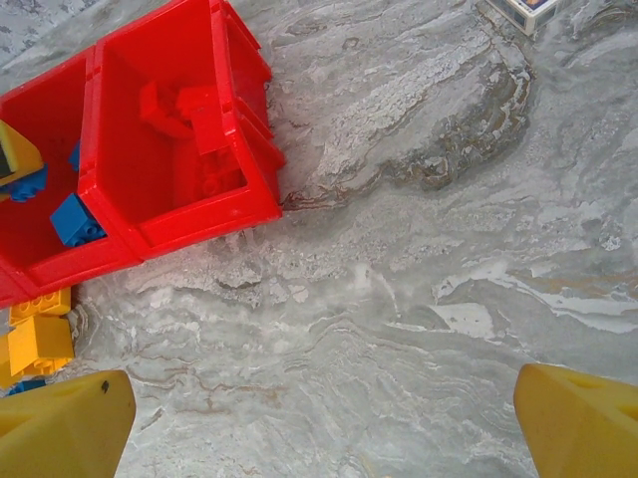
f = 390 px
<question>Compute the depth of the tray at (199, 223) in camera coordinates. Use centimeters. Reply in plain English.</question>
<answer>The depth of the tray at (199, 223) is 27.1 cm.</answer>
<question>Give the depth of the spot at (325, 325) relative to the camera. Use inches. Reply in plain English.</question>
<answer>The range from the camera to the spot at (325, 325) is 10.2 in.</answer>
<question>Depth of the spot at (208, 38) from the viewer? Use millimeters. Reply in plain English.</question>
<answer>The spot at (208, 38) has a depth from the camera of 310 mm.</answer>
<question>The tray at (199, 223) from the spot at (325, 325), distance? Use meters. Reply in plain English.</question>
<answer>The Euclidean distance from the tray at (199, 223) to the spot at (325, 325) measures 0.111 m.</answer>
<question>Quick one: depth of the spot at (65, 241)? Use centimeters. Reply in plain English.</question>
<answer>In camera coordinates, the spot at (65, 241) has a depth of 32.9 cm.</answer>
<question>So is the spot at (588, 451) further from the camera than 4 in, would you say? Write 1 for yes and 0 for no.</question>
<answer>0</answer>
